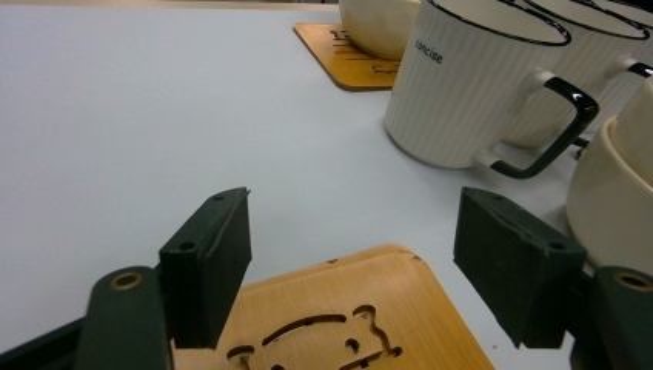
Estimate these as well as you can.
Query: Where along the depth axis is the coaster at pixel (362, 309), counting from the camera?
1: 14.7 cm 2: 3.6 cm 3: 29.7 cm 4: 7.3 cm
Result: 1: 14.7 cm
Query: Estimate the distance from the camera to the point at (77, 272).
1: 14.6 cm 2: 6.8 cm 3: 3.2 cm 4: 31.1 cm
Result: 1: 14.6 cm
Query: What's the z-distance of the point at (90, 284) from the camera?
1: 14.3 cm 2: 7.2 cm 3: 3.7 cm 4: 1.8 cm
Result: 1: 14.3 cm
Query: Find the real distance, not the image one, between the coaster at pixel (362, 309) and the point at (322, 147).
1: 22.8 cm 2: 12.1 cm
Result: 2: 12.1 cm
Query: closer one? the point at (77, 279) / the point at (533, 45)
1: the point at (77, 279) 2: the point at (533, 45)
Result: 1: the point at (77, 279)
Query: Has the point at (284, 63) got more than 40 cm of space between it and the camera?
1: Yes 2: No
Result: 2: No
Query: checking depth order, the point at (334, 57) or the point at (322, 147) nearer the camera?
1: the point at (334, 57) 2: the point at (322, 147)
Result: 2: the point at (322, 147)
